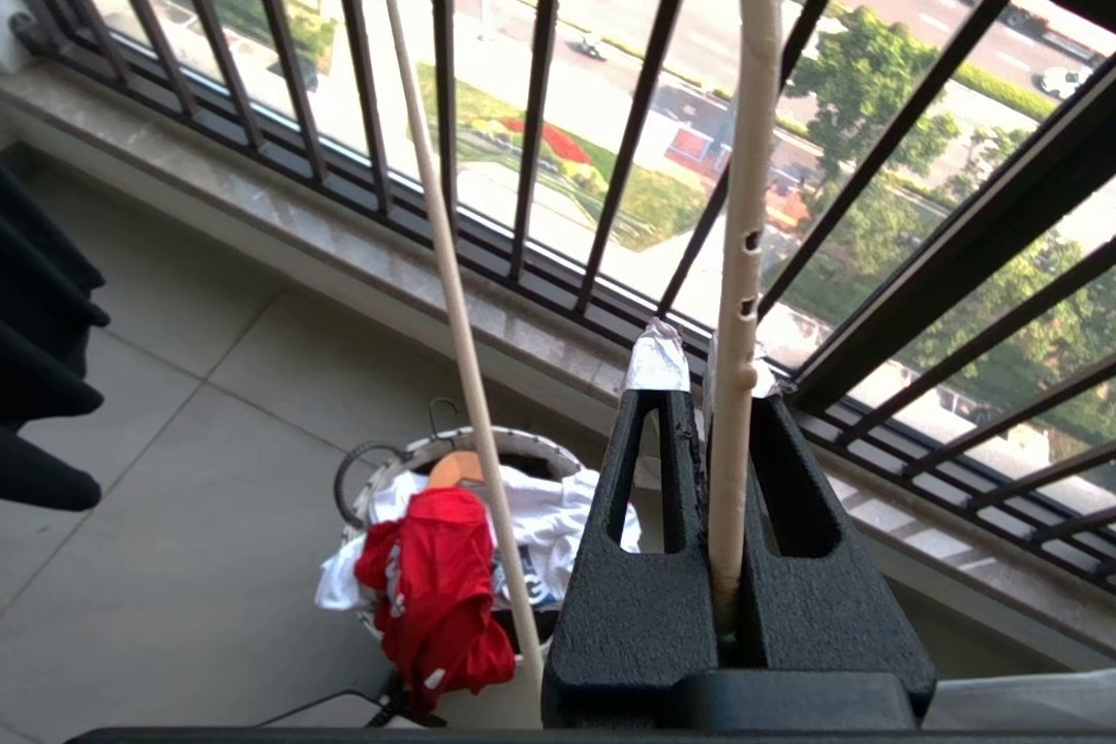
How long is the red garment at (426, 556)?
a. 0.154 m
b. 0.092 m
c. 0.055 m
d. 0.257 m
d. 0.257 m

